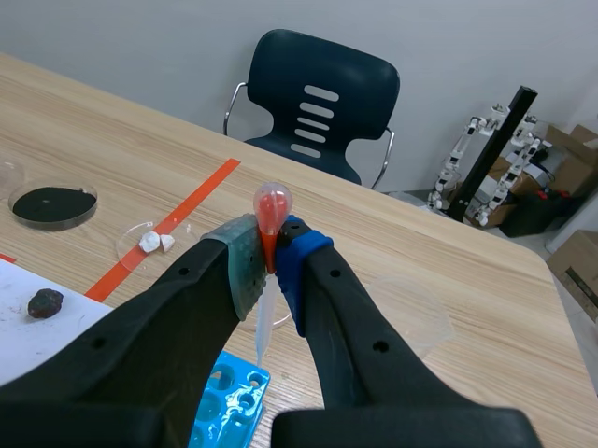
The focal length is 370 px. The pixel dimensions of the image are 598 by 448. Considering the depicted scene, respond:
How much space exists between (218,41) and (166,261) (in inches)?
45.14

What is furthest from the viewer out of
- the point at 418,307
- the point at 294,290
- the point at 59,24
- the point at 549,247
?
the point at 549,247

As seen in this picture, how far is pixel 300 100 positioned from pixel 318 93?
5.8 centimetres

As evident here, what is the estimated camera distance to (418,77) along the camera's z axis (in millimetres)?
1549

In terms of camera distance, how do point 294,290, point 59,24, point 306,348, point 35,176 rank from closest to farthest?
1. point 294,290
2. point 306,348
3. point 35,176
4. point 59,24

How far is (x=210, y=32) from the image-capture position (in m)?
1.28

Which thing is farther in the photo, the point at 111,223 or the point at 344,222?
the point at 344,222

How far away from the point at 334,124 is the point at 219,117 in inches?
23.35

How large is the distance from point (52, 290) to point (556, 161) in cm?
230.2

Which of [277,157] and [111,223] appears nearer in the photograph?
[111,223]

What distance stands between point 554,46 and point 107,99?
6.018 ft

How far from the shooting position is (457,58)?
1521 mm

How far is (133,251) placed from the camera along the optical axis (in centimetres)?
40.5

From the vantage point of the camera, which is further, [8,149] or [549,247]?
[549,247]

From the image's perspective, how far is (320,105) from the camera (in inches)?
43.88

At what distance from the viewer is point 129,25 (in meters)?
1.22

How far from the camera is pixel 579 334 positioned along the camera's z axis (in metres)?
1.54

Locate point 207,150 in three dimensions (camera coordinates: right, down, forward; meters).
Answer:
(-0.158, -0.117, 0.597)

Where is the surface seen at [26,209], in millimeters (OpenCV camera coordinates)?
(-315, -14, 408)

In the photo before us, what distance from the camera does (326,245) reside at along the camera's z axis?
0.10m

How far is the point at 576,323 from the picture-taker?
1586 mm

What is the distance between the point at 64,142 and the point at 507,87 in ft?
5.90

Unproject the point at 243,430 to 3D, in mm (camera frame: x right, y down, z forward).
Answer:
(-47, 162, 280)
